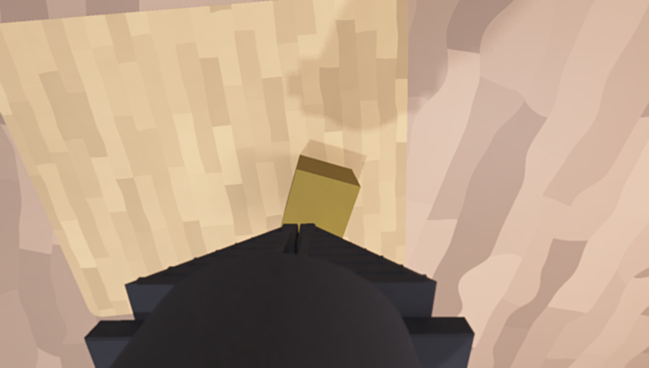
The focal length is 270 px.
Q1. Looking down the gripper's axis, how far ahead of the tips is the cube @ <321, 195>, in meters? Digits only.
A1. 0.09

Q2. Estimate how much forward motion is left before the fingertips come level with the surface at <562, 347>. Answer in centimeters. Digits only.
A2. 15

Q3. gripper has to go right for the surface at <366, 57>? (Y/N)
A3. Y

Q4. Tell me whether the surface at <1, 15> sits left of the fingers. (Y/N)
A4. Y

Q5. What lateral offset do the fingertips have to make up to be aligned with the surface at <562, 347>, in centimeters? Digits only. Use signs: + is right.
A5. 30

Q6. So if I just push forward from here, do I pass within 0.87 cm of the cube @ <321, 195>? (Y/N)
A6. N

